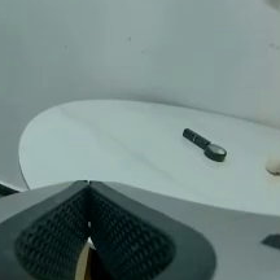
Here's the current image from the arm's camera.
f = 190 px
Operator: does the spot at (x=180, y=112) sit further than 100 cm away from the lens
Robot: no
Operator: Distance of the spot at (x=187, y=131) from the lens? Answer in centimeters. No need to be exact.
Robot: 53 cm
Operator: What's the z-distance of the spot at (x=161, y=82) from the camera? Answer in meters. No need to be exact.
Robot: 0.75 m
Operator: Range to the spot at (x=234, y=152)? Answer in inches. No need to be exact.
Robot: 20 in
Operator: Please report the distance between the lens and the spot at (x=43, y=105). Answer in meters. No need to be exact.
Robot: 0.77 m
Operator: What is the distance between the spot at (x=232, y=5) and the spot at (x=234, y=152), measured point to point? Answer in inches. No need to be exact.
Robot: 22 in
